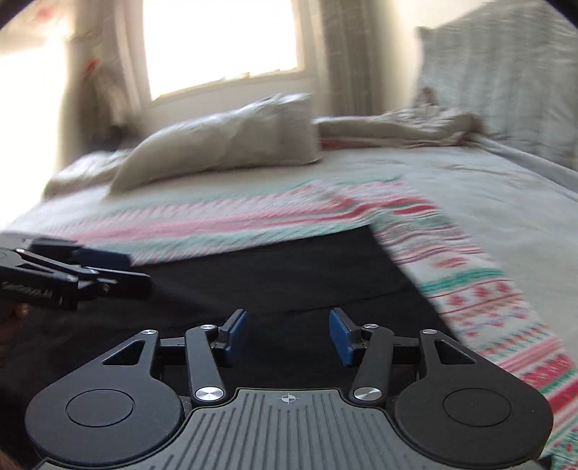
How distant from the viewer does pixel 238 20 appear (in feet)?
5.576

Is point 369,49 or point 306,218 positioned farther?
point 369,49

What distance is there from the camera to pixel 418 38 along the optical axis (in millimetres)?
1008

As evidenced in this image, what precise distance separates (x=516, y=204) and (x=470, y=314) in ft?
1.049

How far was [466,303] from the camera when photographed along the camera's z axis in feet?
0.594

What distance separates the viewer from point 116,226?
403 mm

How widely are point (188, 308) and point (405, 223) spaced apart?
251 mm

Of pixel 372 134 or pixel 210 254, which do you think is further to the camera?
pixel 372 134

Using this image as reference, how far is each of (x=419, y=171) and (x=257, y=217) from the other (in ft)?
1.166

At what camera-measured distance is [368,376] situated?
2.50 inches

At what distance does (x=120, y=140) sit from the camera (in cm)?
184.2

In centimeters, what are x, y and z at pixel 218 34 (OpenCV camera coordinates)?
(-64.6, -189.6, 174.9)

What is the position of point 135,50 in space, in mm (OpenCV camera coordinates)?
(-1418, -1822, 1633)

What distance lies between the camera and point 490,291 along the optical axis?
0.610 feet

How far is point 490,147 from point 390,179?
0.539 metres

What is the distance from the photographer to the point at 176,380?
5.54 inches

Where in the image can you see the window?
[220,43]

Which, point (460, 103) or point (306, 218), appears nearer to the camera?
point (306, 218)
